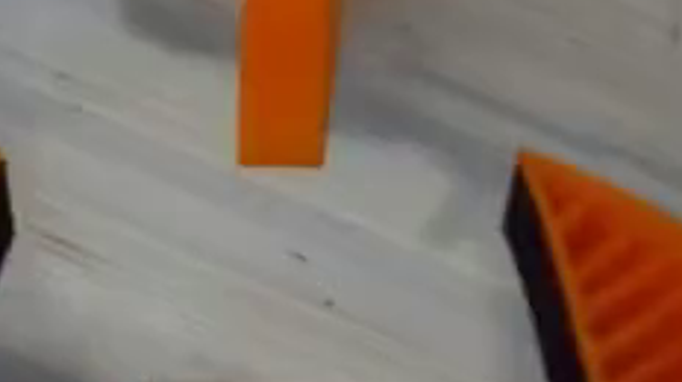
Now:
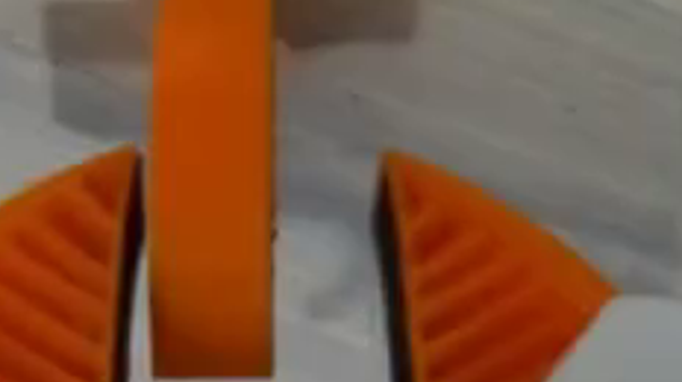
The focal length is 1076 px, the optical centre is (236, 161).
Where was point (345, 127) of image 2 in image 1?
[395, 50]
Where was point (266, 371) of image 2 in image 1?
[318, 159]
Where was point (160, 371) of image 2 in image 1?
[244, 148]
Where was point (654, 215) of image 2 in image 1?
[645, 137]
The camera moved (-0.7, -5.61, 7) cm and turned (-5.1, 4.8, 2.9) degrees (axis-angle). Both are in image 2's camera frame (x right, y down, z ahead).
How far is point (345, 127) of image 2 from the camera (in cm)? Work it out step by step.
Match in image 1: (395, 50)
Lens distortion: small
Without the rotation = (395, 50) rotated by (5.1, -4.8, -2.9) degrees = (297, -52)
Disparity in y = -52 - 127 = -179 px
Pixels from centre = -52 - 161 = -213 px
Depth = (focal length * move down - pixels from centre * move ahead) / disparity = (1076 * (-5.61) - (-213) * 7) / (-179) = (-6036.36 - (-1491)) / (-179) = -4545.36 / (-179) = 25.4 cm
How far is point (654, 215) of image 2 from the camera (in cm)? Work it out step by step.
Match in image 1: (645, 137)
Lens distortion: small
Without the rotation = (645, 137) rotated by (5.1, -4.8, -2.9) degrees = (543, 25)
Disparity in y = 25 - 215 = -190 px
Pixels from centre = 25 - 161 = -136 px
Depth = (focal length * move down - pixels from centre * move ahead) / disparity = (1076 * (-5.61) - (-136) * 7) / (-190) = (-6036.36 - (-952)) / (-190) = -5084.36 / (-190) = 26.8 cm
